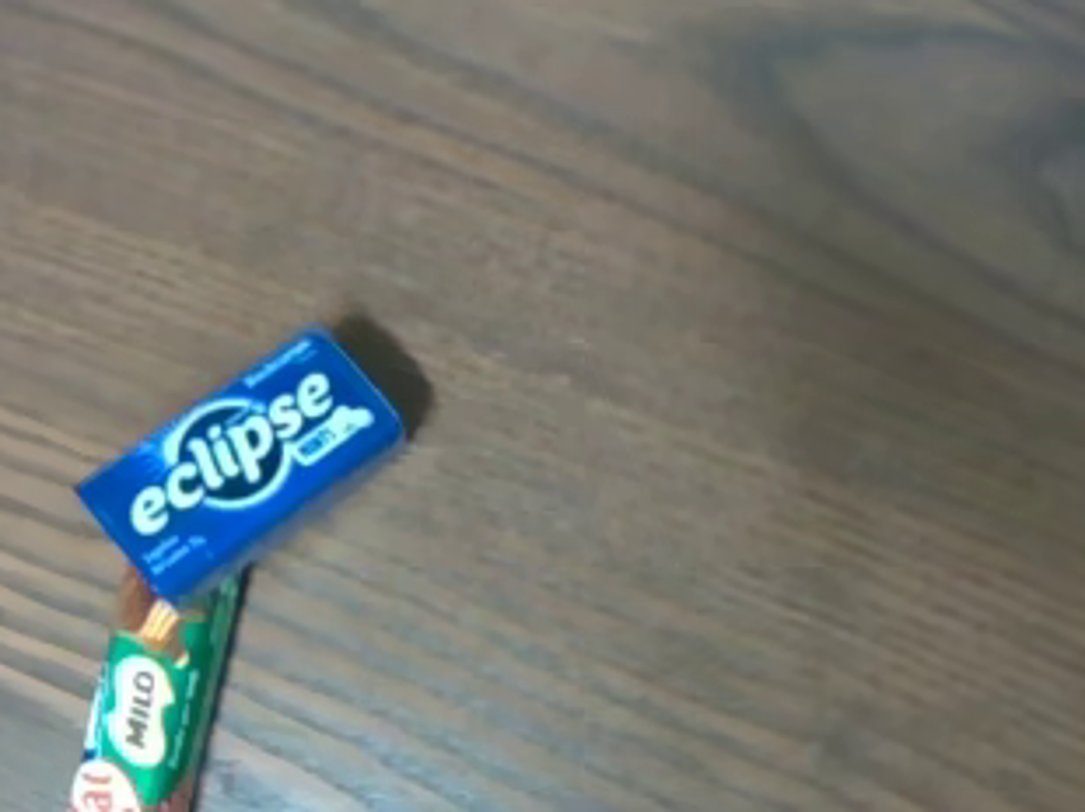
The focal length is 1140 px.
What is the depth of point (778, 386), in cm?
32.6
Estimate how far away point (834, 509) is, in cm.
32.1
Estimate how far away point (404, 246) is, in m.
0.336
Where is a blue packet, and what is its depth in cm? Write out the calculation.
Location: (215, 484)
Opposite edges: (122, 551), (365, 380)
Size in pixels = sqrt((365 - 122)**2 + (551 - 380)**2) = 297 px
True size ~ 7.6 cm
Distance from the camera = focal length * true size / size in pixels = 1140 * 7.6 / 297 = 29.2 cm
